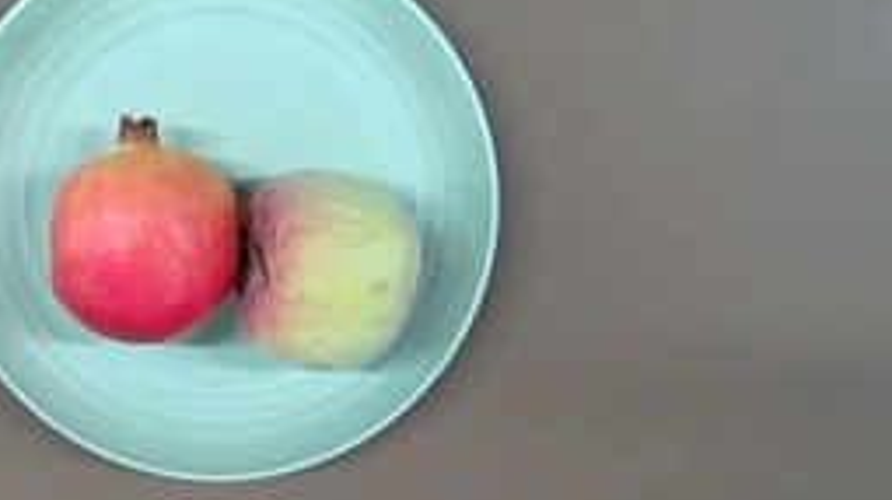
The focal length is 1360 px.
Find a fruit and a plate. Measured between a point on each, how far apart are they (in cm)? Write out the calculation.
Fruit: pixel (145, 232), depth ≈ 50.1 cm
Plate: pixel (274, 57), depth ≈ 55.3 cm
Gap in the image plane ≈ 8.9 cm
Depth gap = 55.3 − 50.1 = 5.2 cm
Total distance = √(gap in the image plane² + depth gap²) = √(8.9² + 5.2²) = 10.3 cm
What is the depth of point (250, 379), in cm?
57.3
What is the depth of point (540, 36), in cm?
55.4
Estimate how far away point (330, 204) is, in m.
0.508
